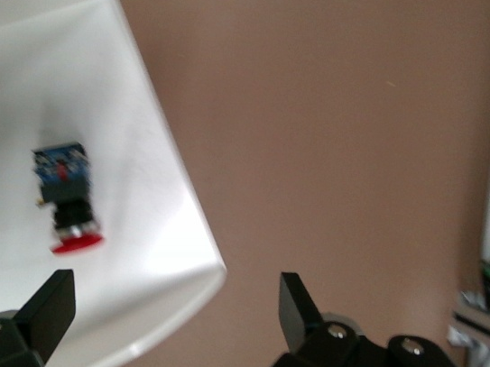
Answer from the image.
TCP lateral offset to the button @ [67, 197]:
left: 10 cm
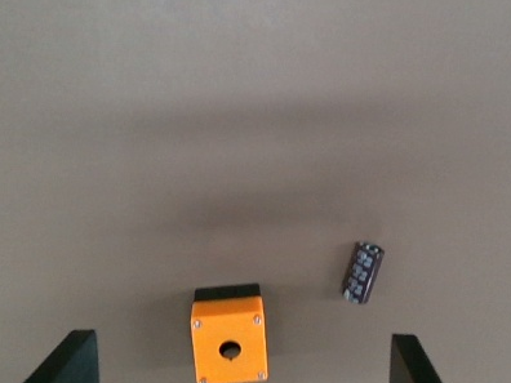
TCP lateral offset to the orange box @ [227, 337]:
left: 4 cm
